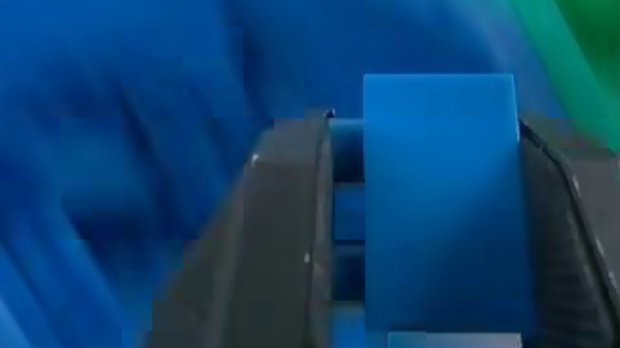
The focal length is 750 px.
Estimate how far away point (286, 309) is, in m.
0.060
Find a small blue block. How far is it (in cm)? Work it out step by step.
Pixel: (447, 253)
Opposite edges: (447, 76), (450, 331)
Span in pixels = sqrt((450 - 447)**2 + (331 - 76)**2) = 255 px
Actual span ~ 2.9 cm
Distance from the camera = focal length * actual span / span in pixels = 750 * 2.9 / 255 = 8.5 cm
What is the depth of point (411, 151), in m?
0.086
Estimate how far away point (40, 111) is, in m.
0.220
